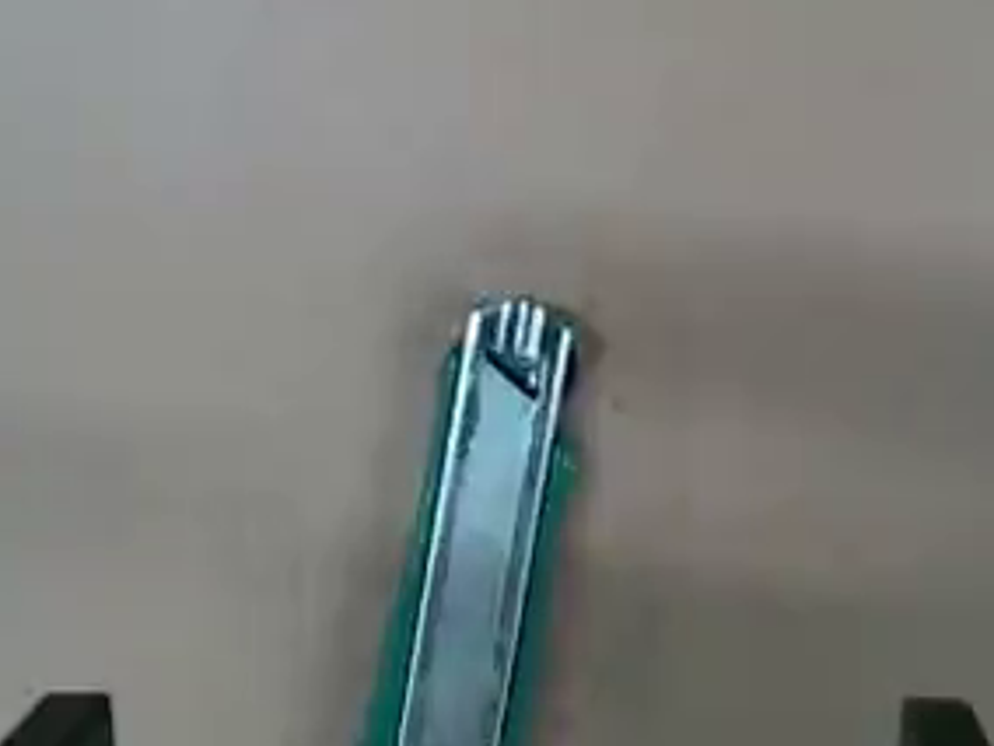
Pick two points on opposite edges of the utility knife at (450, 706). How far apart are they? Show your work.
Physical size ≈ 3.2 cm
Opposite edges: (376, 689), (526, 724)
Apparent size = √((526 - 376)² + (724 - 689)²) = 154 px
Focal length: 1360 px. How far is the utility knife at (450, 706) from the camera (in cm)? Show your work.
Distance = focal length · physical size / apparent size = 1360 · 3.2 / 154 = 28.3 cm
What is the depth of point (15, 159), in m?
0.282
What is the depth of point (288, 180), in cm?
28.4
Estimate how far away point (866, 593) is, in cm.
29.3
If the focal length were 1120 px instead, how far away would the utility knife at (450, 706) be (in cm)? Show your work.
Distance = focal length · physical size / apparent size = 1120 · 3.2 / 154 = 23.3 cm
